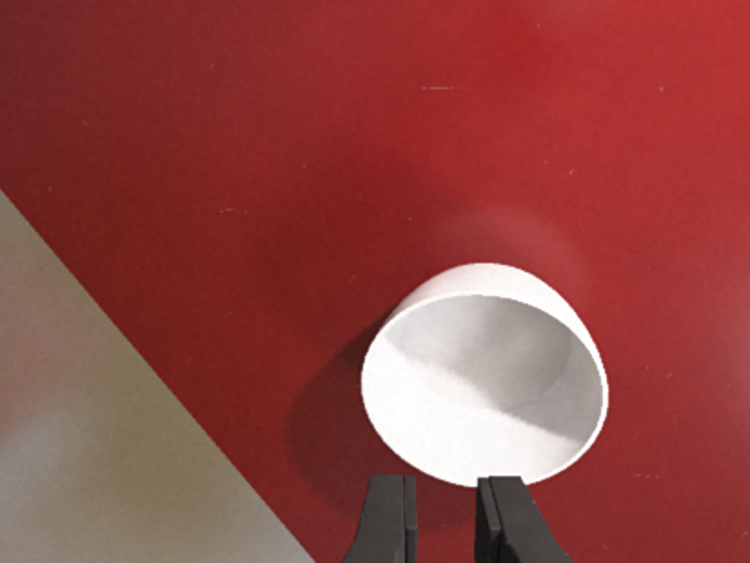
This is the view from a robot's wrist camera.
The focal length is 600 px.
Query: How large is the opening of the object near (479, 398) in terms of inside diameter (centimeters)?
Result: 14.5
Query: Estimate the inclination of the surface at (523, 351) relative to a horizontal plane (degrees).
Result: 0
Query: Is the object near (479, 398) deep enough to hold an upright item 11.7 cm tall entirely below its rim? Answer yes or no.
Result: no
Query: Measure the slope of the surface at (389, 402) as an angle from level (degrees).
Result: 80
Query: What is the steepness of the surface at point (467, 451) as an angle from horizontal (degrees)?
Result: 80
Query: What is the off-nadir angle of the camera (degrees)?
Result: 29
